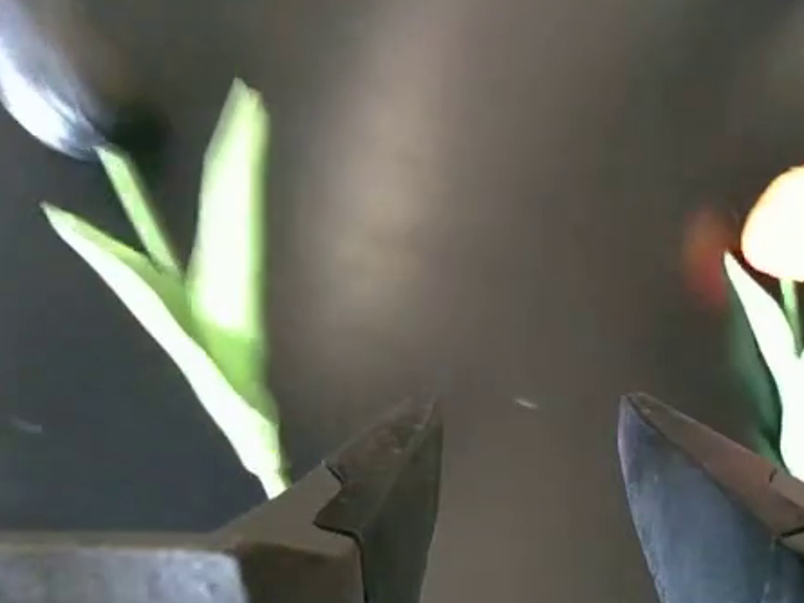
**Tell me how far into the scene the orange tulip at 799,219 sits, measured from the camera. In cm, please. Roughly is fine.**
22

**Give me the in-plane correction for aiming the gripper at the black tulip at 28,82. In cm, please. Roughly is fine. Positive means right and down.**
-13, -6

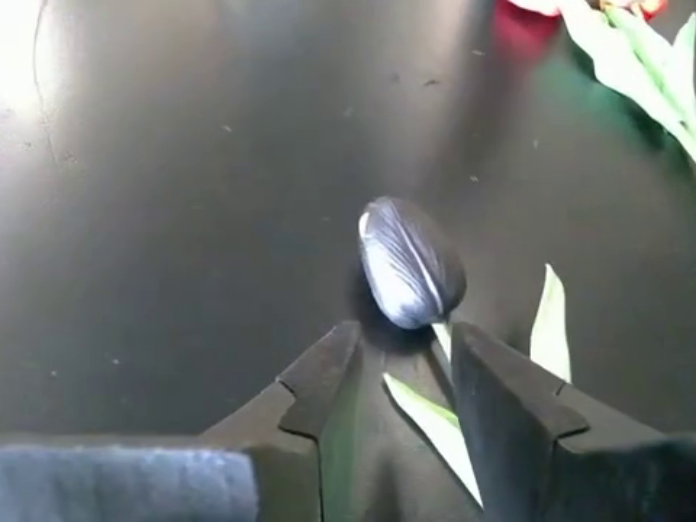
**Tell me how far into the scene the black tulip at 408,264 sits, measured from the camera. In cm, please. Roughly is fine.**
15

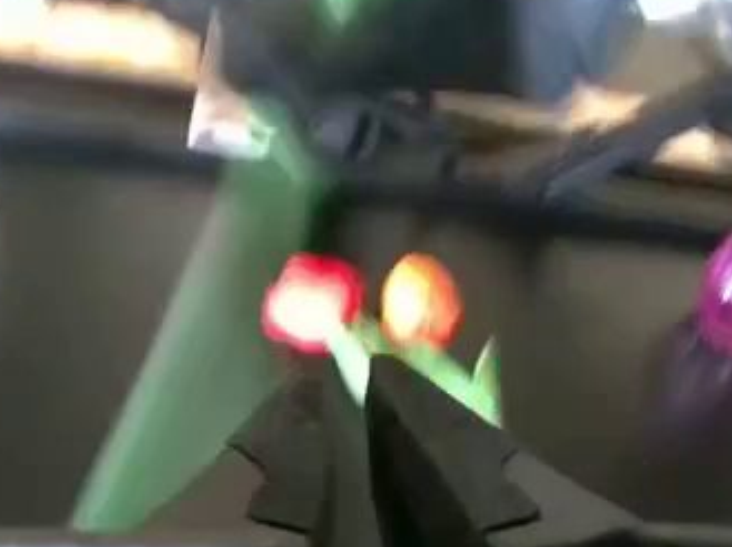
**Tell me how far into the scene the flower at 312,303 sits, measured from the camera. In cm, please. Roughly is fine.**
34

